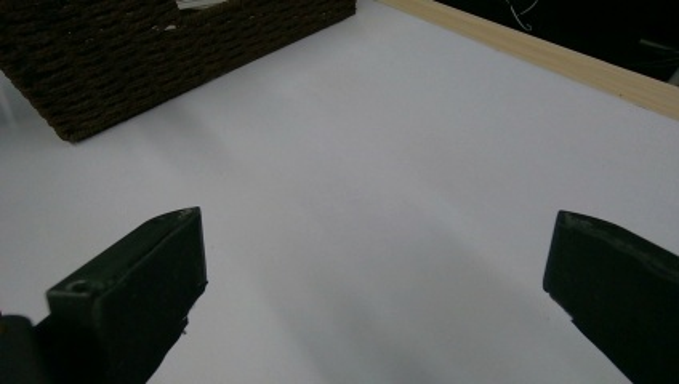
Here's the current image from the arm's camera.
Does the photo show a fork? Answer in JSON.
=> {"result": false}
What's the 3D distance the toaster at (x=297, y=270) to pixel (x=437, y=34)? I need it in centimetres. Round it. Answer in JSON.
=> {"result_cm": null}
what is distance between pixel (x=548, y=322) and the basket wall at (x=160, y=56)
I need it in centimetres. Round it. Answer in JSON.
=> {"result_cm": 39}
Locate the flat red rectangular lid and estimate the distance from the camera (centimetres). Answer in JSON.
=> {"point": null, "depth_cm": null}
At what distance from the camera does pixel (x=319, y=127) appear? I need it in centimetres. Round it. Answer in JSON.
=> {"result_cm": 33}
